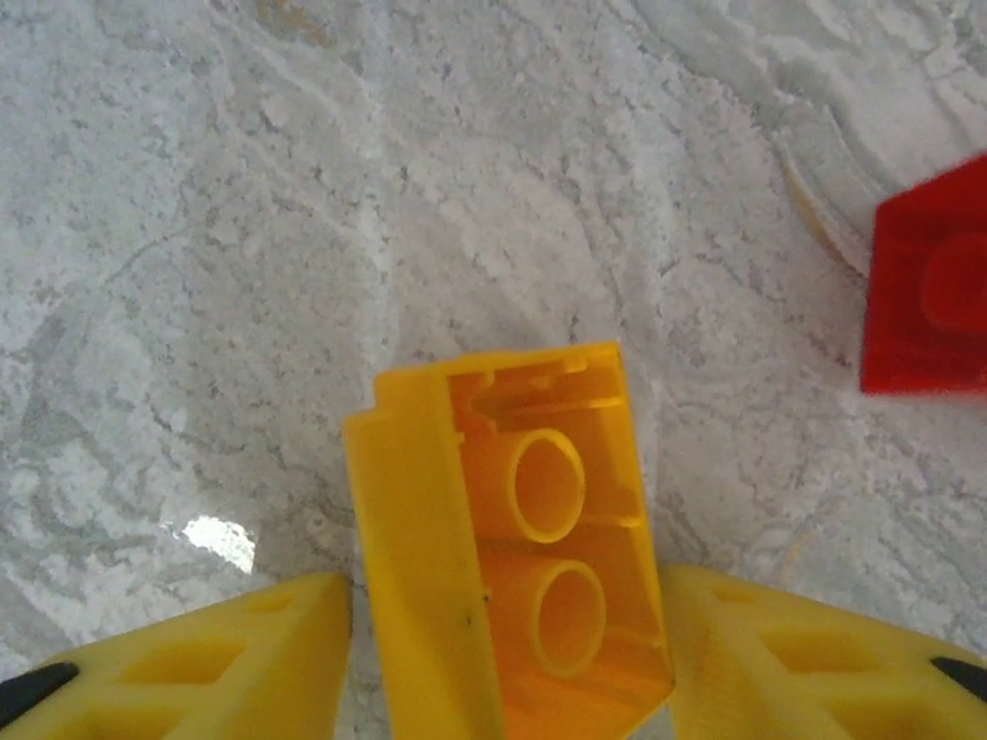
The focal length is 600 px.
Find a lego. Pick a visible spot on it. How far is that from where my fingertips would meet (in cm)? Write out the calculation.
Where the fingertips would meet: pixel (502, 598), depth ≈ 9.3 cm
Lego: pixel (498, 497), depth ≈ 7.0 cm
Forward = object depth - fingertip depth = 7.0 - 9.3 = -2.3 cm
Right of the fingertips ≈ -0.1 cm
Down from the fingertips ≈ -2.1 cm
Distance = √(forward² + right² + down²) = √((-2.3)² + (-0.1)² + (-2.1)²) = 3.1 cm
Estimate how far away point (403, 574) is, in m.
0.072
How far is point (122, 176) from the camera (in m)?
0.096
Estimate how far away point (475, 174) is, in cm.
9.7
